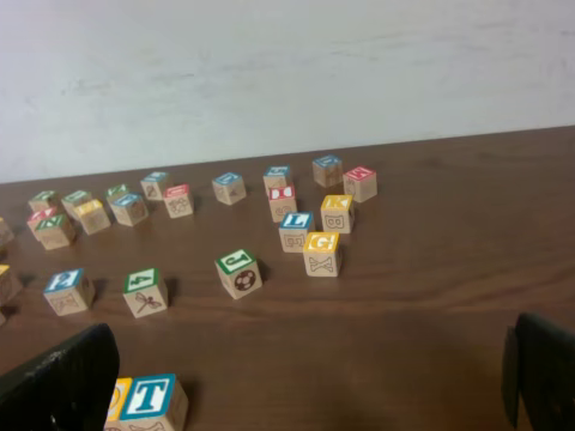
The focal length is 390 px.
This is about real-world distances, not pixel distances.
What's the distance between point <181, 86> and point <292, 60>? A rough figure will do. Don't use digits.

seventeen centimetres

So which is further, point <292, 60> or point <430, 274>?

point <292, 60>

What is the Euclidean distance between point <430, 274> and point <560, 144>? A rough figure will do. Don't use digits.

thirty-three centimetres

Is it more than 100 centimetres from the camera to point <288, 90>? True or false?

false

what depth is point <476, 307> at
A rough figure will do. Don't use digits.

thirty centimetres

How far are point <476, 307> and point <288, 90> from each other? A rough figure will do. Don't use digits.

forty centimetres

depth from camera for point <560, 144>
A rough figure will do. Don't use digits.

fifty centimetres

